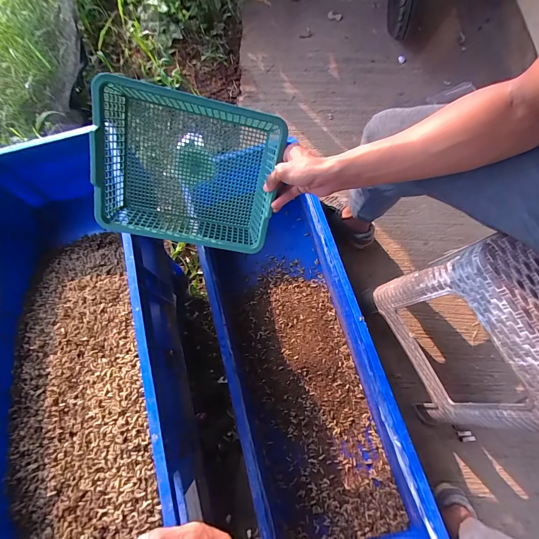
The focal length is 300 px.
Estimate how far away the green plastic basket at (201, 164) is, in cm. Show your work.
Endpoints: (90, 155), (273, 195)
Actual size ≈ 32.3 cm
Size in pixels = √((273 - 90)² + (195 - 155)²) = 187 px
Depth = focal length · actual size / size in pixels = 300 · 32.3 / 187 = 51.8 cm
